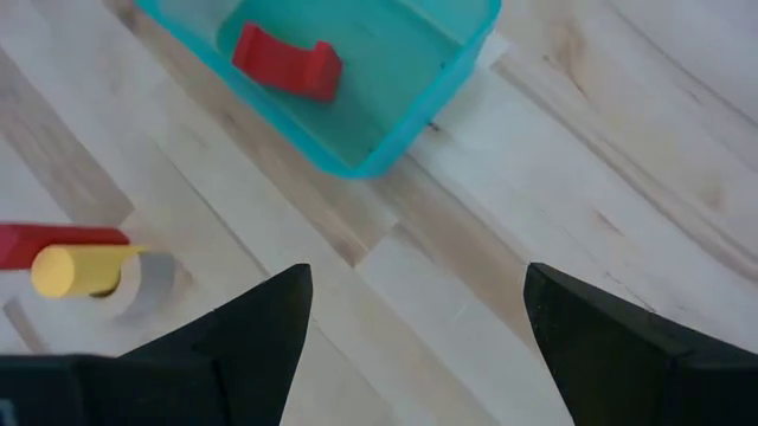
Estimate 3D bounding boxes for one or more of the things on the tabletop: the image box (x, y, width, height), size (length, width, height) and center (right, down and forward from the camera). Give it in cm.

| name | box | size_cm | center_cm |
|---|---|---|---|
| yellow cylinder block | [31, 245, 115, 53] | [3.7, 2.9, 6.1] | [-17.7, 3.6, 24.9] |

